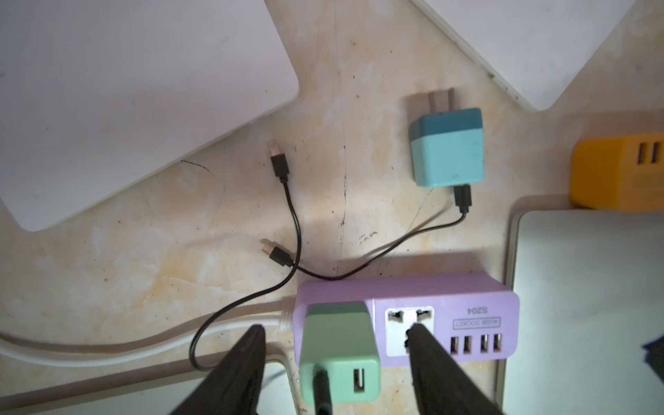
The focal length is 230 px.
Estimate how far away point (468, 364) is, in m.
0.20
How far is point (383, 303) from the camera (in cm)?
15.8
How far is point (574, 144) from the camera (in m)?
0.18
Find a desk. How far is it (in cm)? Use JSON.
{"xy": [161, 251], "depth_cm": 18.1}
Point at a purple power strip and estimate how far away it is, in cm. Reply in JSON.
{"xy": [467, 305], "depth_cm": 15.9}
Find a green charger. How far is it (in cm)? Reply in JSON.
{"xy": [338, 351], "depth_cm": 11.4}
